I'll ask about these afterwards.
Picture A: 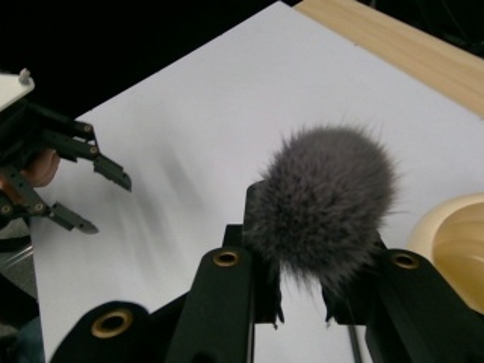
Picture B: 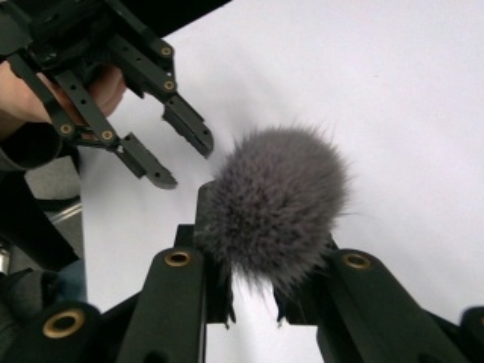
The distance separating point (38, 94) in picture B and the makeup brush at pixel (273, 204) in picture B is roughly 18 cm.
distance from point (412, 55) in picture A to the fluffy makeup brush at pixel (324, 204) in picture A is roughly 47 cm
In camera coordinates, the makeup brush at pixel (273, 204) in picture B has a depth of 7 cm.
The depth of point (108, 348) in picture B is 6 cm.
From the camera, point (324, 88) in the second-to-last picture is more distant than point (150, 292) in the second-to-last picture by 8 cm.
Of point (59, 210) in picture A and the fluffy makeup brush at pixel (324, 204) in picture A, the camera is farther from point (59, 210) in picture A.
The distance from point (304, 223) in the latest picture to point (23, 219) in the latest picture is 50 cm.
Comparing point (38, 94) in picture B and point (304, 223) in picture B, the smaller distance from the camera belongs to point (304, 223) in picture B.
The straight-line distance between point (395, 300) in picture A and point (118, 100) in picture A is 55 cm.
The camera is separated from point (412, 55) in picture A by 44 cm.
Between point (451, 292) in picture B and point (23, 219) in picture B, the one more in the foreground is point (451, 292) in picture B.
